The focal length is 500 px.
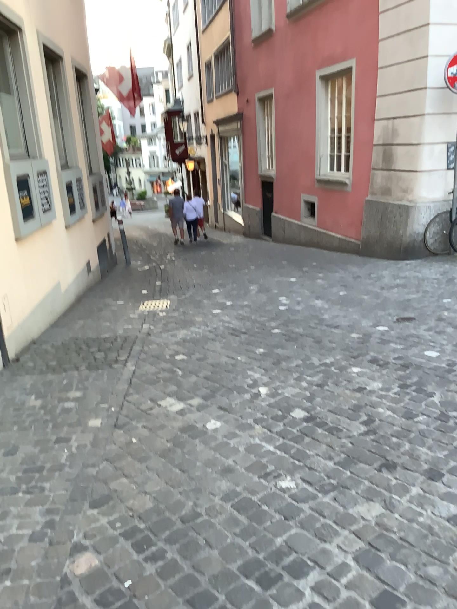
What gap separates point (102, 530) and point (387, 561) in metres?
1.14

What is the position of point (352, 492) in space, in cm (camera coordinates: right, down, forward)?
(55, 86, 224)

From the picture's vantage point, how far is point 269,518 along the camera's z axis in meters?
2.09

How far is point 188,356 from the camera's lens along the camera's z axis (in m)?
4.25

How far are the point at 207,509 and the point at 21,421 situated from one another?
5.23 ft

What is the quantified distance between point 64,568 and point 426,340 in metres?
3.27

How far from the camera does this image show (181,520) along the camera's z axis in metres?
2.12

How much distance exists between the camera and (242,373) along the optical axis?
3.79m

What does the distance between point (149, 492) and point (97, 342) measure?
2708 millimetres

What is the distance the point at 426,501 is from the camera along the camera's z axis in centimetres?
214

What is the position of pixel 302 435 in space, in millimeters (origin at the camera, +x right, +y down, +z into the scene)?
(412, 758, 2781)

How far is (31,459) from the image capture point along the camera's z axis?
8.93ft

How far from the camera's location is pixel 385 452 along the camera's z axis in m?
2.56

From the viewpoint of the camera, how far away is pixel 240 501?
7.27 feet

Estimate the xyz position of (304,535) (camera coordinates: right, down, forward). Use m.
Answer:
(0.30, 0.93, 1.98)

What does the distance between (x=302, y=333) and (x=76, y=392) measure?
82.4 inches

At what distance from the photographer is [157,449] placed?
2.74m

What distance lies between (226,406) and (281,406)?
0.35 metres
